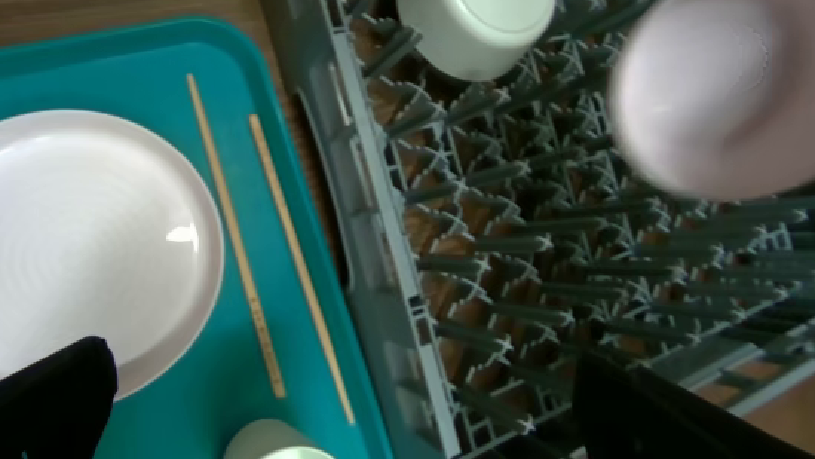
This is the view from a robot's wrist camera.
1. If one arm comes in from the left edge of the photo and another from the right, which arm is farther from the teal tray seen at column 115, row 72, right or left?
right
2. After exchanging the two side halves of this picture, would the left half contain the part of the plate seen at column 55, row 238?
no
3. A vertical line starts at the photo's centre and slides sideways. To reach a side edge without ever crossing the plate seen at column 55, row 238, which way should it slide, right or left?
right
